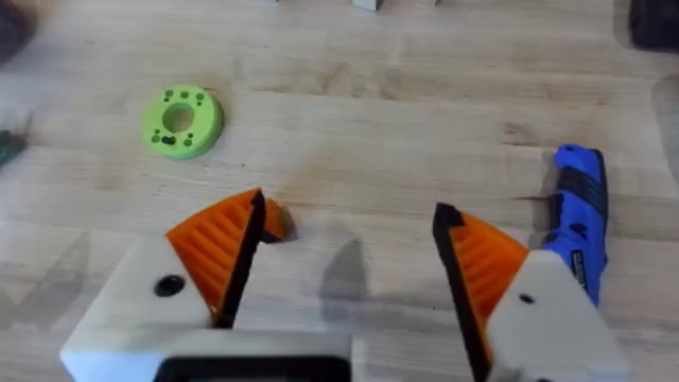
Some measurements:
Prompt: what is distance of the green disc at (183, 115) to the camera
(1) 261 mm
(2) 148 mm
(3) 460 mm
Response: 3

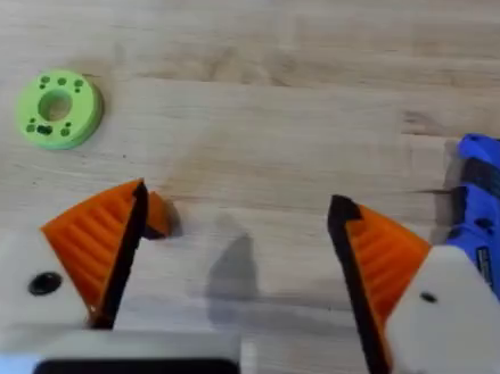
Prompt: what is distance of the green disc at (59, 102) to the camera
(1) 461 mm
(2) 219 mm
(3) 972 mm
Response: 1

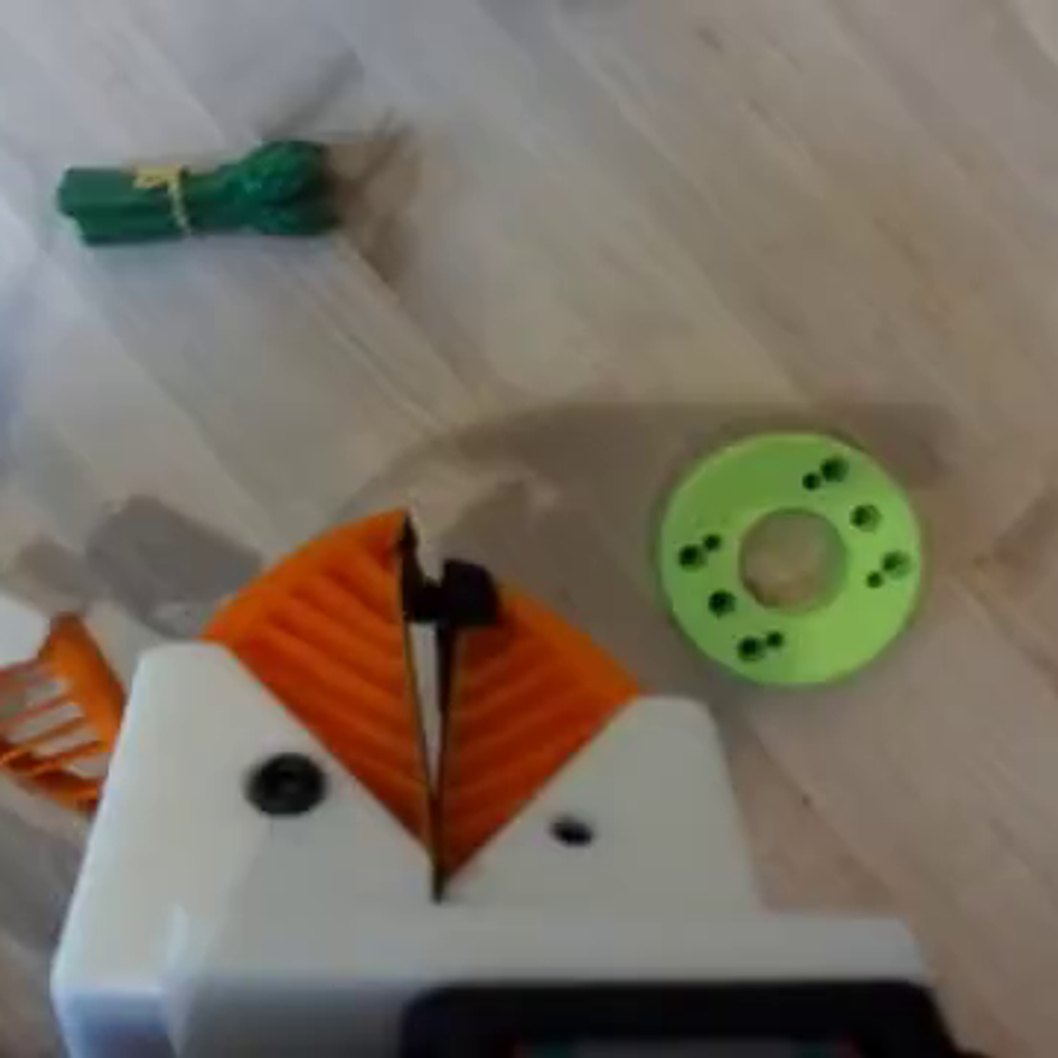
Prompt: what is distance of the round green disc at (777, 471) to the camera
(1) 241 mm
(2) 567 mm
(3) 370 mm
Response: 3

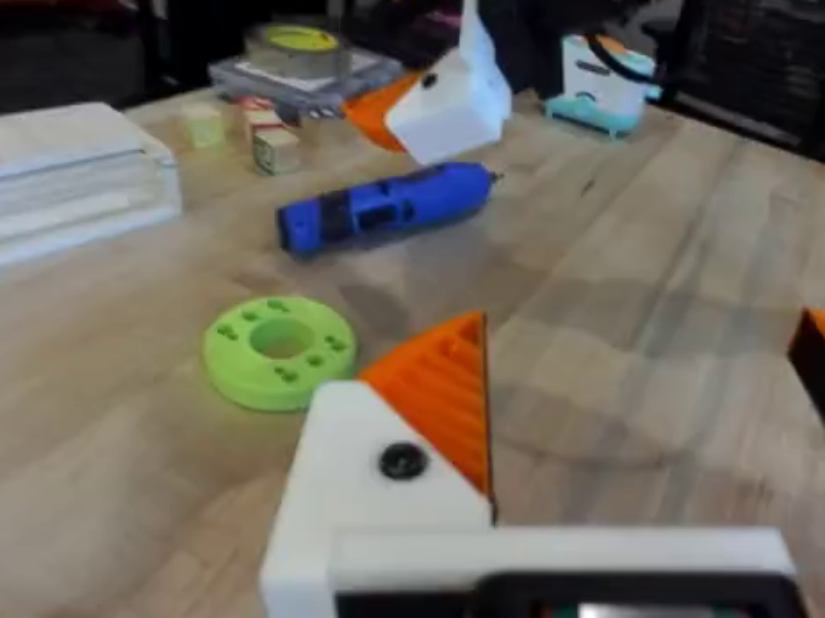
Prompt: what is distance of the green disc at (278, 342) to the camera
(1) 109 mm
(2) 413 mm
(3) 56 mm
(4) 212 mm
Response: 2

